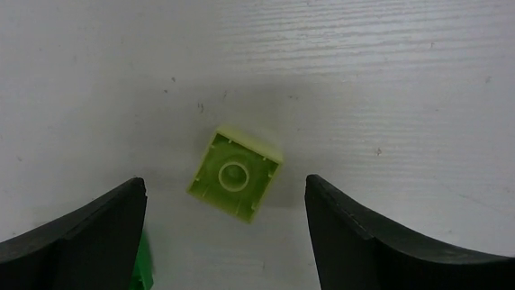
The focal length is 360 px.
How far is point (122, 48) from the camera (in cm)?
17.1
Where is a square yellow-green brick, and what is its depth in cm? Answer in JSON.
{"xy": [240, 166], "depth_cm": 15.0}
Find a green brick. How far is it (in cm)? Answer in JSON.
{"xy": [142, 281], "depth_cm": 17.8}
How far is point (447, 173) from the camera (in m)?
0.163
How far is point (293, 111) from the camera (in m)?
0.167
